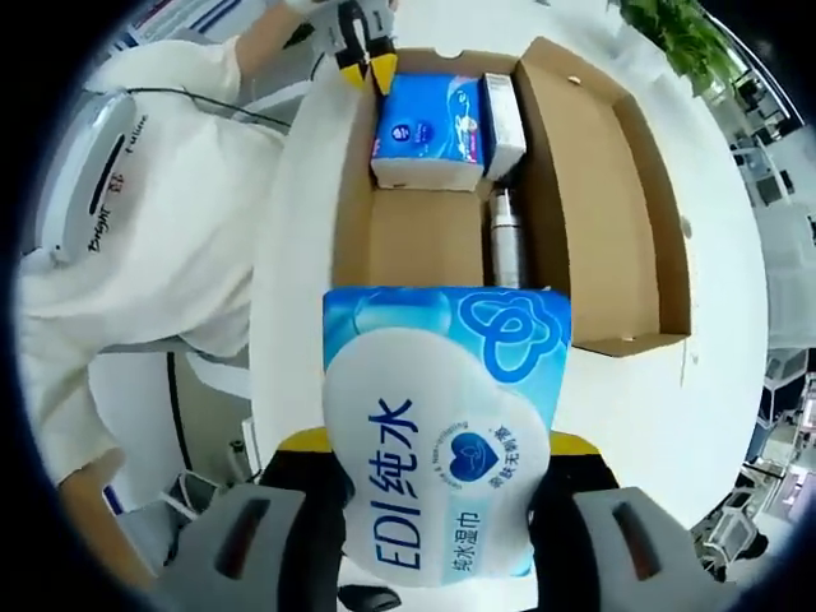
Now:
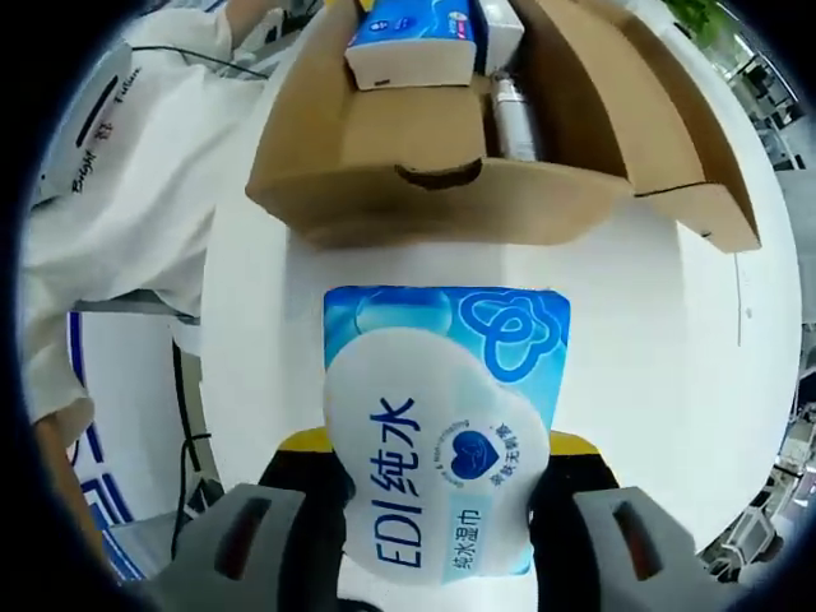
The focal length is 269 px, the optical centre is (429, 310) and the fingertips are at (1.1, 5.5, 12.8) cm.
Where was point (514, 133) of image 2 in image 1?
[505, 260]
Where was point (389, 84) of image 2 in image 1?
[405, 187]
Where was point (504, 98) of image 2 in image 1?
[500, 223]
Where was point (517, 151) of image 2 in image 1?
[505, 277]
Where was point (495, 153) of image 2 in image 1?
[489, 271]
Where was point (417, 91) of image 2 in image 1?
[428, 196]
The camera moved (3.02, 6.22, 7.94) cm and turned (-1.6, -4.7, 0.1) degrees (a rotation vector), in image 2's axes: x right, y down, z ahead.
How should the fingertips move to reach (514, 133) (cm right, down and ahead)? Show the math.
Same point in image 1: (505, 260)
Lens distortion: too large to triangulate
Estimated depth ≈ 13.5 cm
Right of the camera ≈ 5.3 cm
Down from the camera ≈ -11.1 cm
Offset = (right, down, depth) − fingertips = (5.3, -11.1, 13.5) − (1.1, 5.5, 12.8) = (4.2, -16.6, 0.7) cm
Is that point where the fingertips would close? no
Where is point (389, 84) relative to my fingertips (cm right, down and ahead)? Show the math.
Same point in image 1: (405, 187)
Lens distortion: too large to triangulate
Estimated depth ≈ 16.7 cm
Right of the camera ≈ -3.5 cm
Down from the camera ≈ -19.4 cm
Offset = (right, down, depth) − fingertips = (-3.5, -19.4, 16.7) − (1.1, 5.5, 12.8) = (-4.6, -24.9, 3.9) cm
Is that point where the fingertips would close? no
